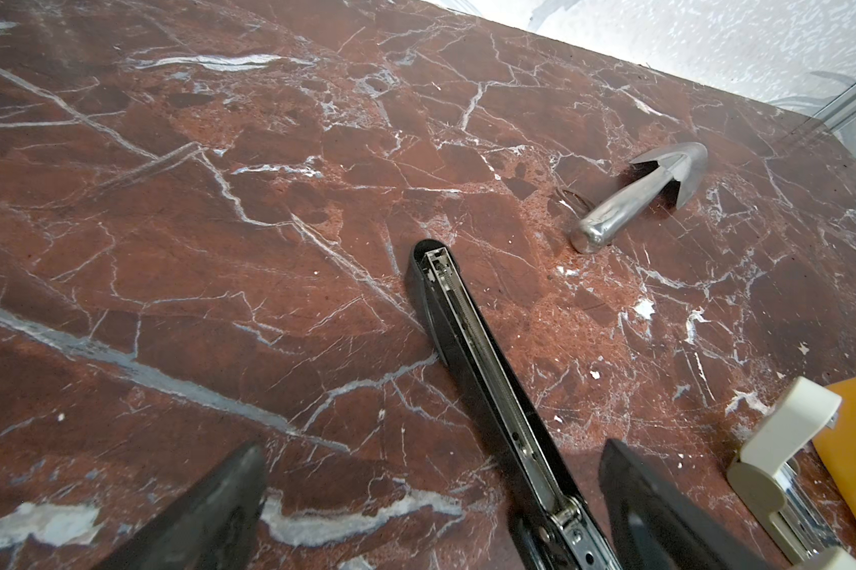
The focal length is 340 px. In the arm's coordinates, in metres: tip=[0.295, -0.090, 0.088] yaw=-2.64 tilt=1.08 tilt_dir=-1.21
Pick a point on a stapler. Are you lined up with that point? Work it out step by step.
Stapler: pixel (477, 351)
Spot straight below the gripper: (382, 482)
Gap right in the picture ≈ 0.040 m
Gap up in the picture ≈ 0.052 m
Picture right, in the arm's axes = (cos(yaw), sin(yaw)) = (cos(-2.64), sin(-2.64)) = (-0.877, -0.481)
Picture up, in the arm's axes = (-sin(yaw), cos(yaw)) = (0.481, -0.877)
Move = gap right × picture right + gap up × picture up = 0.040 × (-0.877, -0.481) + 0.052 × (0.481, -0.877) = (-0.010, -0.065) m
Target = tip + move = (0.295, -0.090) + (-0.010, -0.065) = (0.285, -0.155) m
Length of the move = √((-0.010)² + (-0.065)²) = 0.066 m
Lined up (within 0.02 m)? 0.066 ≥ 0.02, so no
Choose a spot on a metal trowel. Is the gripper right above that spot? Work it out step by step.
Metal trowel: pixel (641, 195)
Spot straight below the gripper: (382, 482)
Gap right in the picture ≈ 0.193 m
Gap up in the picture ≈ 0.190 m
Picture right, in the arm's axes = (cos(yaw), sin(yaw)) = (cos(-2.64), sin(-2.64)) = (-0.877, -0.481)
Picture up, in the arm's axes = (-sin(yaw), cos(yaw)) = (0.481, -0.877)
Move = gap right × picture right + gap up × picture up = 0.193 × (-0.877, -0.481) + 0.190 × (0.481, -0.877) = (-0.078, -0.259) m
Target = tip + move = (0.295, -0.090) + (-0.078, -0.259) = (0.217, -0.349) m
Length of the move = √((-0.078)² + (-0.259)²) = 0.270 m
Lined up (within 0.02 m)? 0.270 ≥ 0.02, so no
